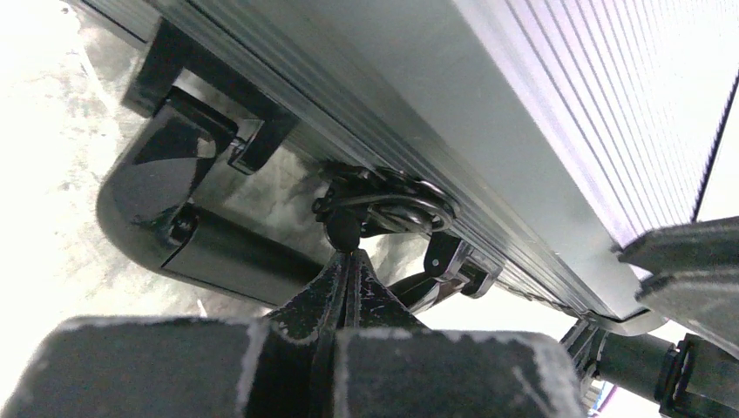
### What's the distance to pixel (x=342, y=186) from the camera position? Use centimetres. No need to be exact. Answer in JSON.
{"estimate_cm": 12}

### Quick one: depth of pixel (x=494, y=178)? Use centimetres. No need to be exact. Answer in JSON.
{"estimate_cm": 9}

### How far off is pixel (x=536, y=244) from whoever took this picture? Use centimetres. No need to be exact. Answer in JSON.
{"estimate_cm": 12}

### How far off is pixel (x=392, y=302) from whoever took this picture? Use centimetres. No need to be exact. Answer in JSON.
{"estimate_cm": 9}

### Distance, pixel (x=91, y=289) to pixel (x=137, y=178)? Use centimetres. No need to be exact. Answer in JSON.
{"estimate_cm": 5}

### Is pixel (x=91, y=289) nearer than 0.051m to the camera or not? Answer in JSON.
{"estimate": false}

